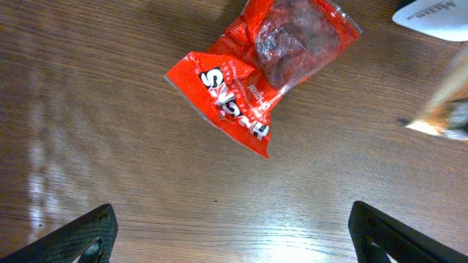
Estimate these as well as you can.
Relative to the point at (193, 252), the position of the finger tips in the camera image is higher.
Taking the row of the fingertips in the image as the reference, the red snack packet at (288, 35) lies above it.
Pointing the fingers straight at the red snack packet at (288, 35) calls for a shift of 45 mm to the right and 58 mm up.
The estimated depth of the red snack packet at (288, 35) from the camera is 194 mm.
